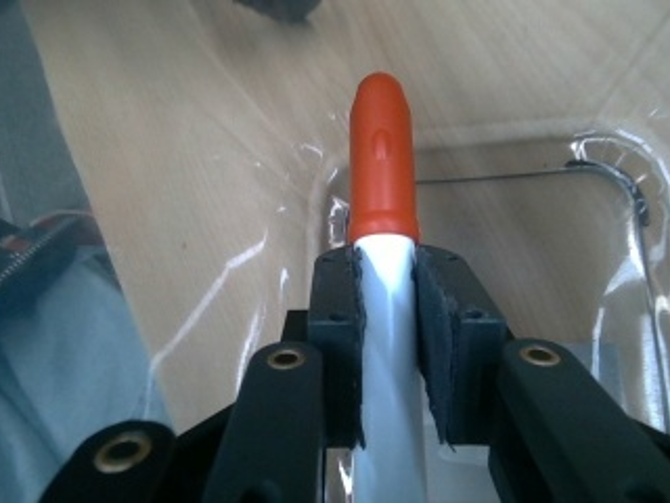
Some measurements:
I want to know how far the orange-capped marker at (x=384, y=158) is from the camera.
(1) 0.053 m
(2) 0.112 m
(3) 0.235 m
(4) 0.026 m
2
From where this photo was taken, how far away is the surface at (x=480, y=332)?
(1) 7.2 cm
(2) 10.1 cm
1
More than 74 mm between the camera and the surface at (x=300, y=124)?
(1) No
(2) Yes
2
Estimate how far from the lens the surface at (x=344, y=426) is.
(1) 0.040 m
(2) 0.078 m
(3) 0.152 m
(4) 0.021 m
2
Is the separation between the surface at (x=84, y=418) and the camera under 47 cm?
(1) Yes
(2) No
1
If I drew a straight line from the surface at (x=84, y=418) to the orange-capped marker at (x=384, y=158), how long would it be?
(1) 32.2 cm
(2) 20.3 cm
2
